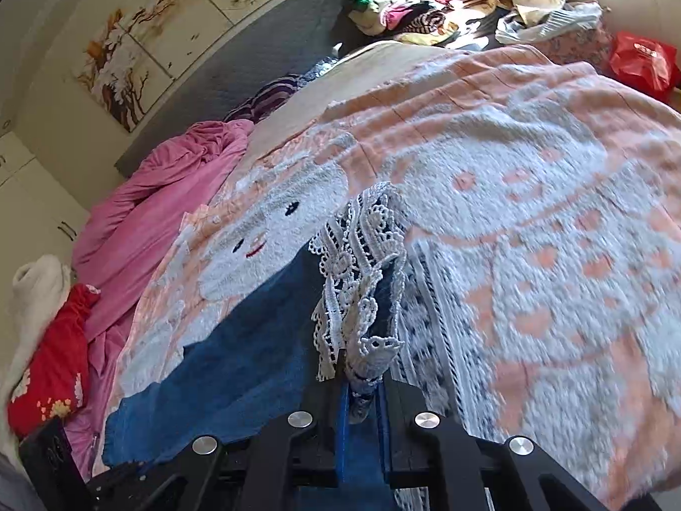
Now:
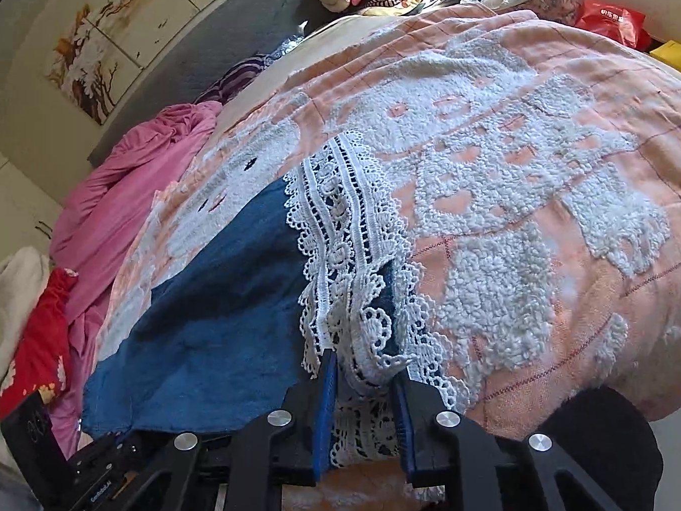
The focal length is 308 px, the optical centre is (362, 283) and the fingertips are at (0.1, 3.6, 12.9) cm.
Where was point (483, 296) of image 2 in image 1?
[556, 432]
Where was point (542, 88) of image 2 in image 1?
[616, 178]
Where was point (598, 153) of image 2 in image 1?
[671, 275]
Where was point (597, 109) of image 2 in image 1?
[666, 208]
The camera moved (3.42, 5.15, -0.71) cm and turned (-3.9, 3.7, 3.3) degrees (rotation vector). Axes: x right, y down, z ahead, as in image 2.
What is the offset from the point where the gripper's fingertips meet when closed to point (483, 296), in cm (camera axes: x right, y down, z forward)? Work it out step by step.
Same point in image 1: (556, 432)
Lens distortion: too large to triangulate
Estimated depth ≈ 12.8 cm
Right of the camera ≈ 5.3 cm
Down from the camera ≈ 0.6 cm
Offset = (right, down, depth) − fingertips = (5.3, 0.6, 12.8) − (0.1, 3.6, 12.9) = (5.2, -3.0, -0.1) cm
Would closing now pinch that exact spot? no
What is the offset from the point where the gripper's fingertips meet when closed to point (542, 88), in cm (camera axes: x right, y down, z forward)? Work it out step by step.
Same point in image 1: (616, 178)
Lens distortion: too large to triangulate
Estimated depth ≈ 17.7 cm
Right of the camera ≈ 14.4 cm
Down from the camera ≈ -15.6 cm
Offset = (right, down, depth) − fingertips = (14.4, -15.6, 17.7) − (0.1, 3.6, 12.9) = (14.3, -19.2, 4.8) cm
Would closing now pinch that exact spot? no
